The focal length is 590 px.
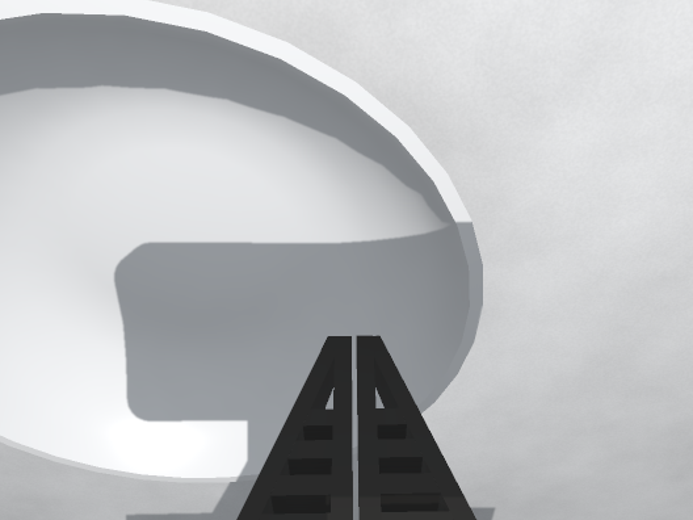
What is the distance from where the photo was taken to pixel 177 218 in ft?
0.488

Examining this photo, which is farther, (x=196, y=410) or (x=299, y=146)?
(x=196, y=410)

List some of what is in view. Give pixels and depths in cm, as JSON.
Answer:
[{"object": "bowl", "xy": [175, 235], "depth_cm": 15.3}]

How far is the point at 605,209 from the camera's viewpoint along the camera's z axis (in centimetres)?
15.3

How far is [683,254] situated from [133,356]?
0.163 meters

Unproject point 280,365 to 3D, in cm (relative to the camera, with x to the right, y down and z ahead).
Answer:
(-2.0, 3.2, 18.1)

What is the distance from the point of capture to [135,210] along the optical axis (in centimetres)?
14.7

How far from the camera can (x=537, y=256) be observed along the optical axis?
0.539 ft

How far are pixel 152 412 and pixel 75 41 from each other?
0.380 ft

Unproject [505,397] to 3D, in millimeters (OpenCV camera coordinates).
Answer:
(56, 48, 208)

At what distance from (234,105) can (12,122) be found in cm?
4.7

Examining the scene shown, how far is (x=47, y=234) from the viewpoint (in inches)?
5.98

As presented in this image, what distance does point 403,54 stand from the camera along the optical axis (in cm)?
12.5

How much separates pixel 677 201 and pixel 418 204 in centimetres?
7.5

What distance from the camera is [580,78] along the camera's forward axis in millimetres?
129

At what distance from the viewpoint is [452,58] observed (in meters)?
0.125
